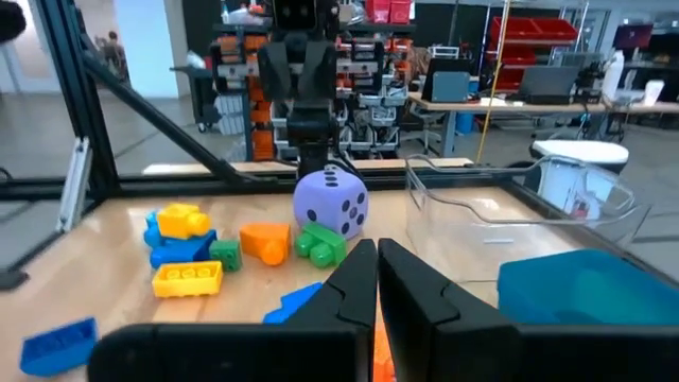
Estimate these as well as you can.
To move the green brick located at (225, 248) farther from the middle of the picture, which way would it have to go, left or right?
Left
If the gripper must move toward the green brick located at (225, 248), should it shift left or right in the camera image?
Left
